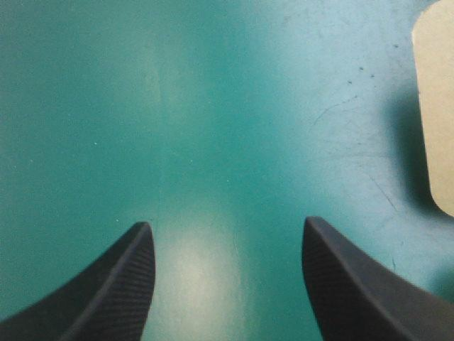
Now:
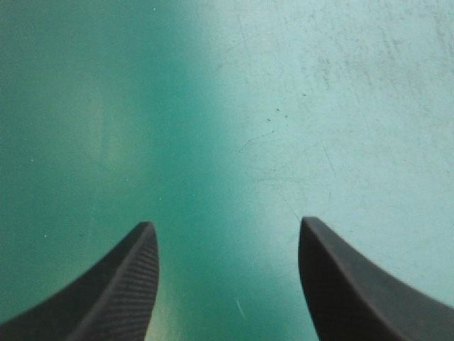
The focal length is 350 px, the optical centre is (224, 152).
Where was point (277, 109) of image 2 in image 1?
[361, 68]
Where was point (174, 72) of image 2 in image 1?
[233, 31]
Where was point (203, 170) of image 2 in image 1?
[273, 146]
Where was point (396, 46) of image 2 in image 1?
out of view
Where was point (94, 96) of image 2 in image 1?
[149, 67]
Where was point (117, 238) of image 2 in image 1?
[187, 222]
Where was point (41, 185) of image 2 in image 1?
[107, 168]
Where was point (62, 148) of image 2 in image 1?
[122, 128]
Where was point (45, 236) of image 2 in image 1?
[117, 219]
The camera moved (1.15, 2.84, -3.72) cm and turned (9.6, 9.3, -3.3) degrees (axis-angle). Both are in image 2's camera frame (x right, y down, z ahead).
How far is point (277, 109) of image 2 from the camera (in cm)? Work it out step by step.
In image 1: (361, 68)
Lens distortion: small
With the camera's turn undone = (361, 68) rotated by (-9.6, -9.3, 3.3) degrees = (299, 137)
Parallax in y = 137 − 109 = 28 px
Pixels from centre = 137 − 152 = -15 px
Depth = (focal length × move down − pixels from centre × move ahead) / parallax = (350 × 2.84 − (-15) × (-3.72)) / 28 = (994 − 55.8) / 28 = 938.2 / 28 = 33.5 cm
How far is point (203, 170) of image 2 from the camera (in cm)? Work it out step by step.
In image 1: (273, 146)
Lens distortion: small
With the camera's turn undone = (273, 146) rotated by (-9.6, -9.3, 3.3) degrees = (215, 206)
Parallax in y = 206 − 170 = 36 px
Pixels from centre = 206 − 152 = 54 px
Depth = (focal length × move down − pixels from centre × move ahead) / parallax = (350 × 2.84 − 54 × (-3.72)) / 36 = (994 − (-200.88)) / 36 = 1194.88 / 36 = 33.2 cm
